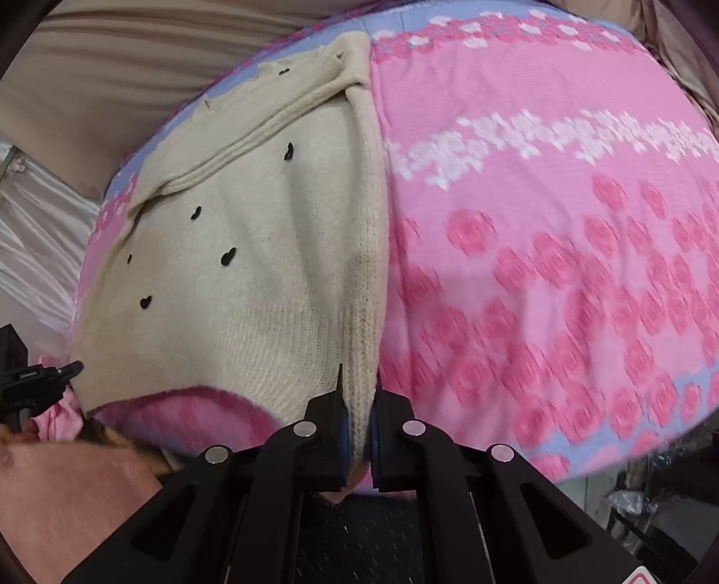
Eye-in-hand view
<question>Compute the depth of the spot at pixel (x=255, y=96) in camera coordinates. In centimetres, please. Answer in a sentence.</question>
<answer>The z-distance from the camera to the spot at pixel (x=255, y=96) is 35.8 cm.</answer>
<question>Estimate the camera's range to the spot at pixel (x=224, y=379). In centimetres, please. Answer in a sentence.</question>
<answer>The camera is separated from the spot at pixel (x=224, y=379) by 20.8 cm.</answer>
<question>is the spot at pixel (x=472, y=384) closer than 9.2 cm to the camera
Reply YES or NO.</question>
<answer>NO.</answer>
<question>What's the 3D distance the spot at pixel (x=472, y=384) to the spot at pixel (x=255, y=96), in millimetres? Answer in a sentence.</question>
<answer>Taking depth into account, the spot at pixel (x=472, y=384) and the spot at pixel (x=255, y=96) are 485 mm apart.</answer>
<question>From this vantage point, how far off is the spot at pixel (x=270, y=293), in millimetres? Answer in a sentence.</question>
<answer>Seen from the camera, the spot at pixel (x=270, y=293) lies at a depth of 213 mm.</answer>
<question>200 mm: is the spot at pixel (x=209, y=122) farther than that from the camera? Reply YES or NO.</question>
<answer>YES.</answer>
